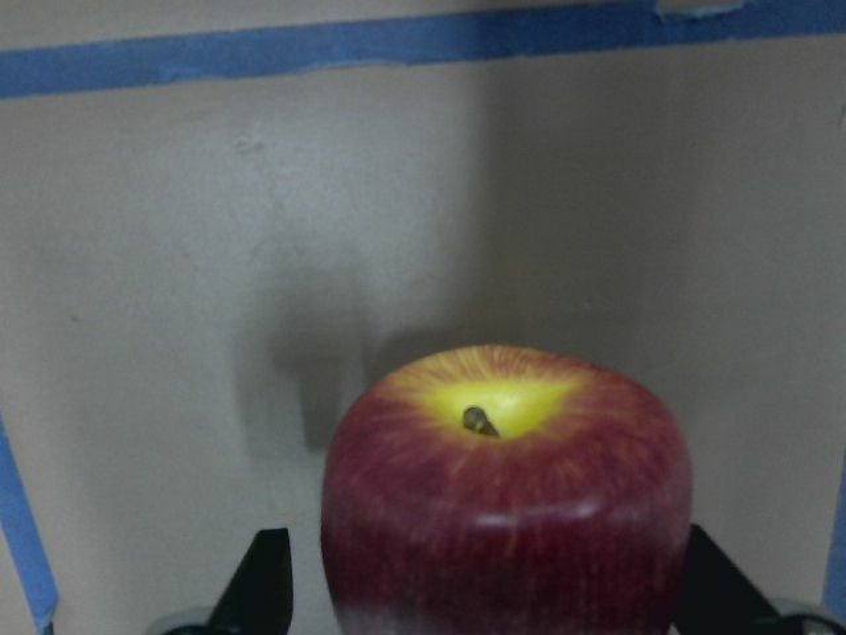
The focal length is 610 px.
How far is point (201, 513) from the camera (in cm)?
17.5
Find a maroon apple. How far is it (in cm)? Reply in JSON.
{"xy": [506, 483], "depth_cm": 10.5}
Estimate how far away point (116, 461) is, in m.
0.17
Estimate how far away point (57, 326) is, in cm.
15.6
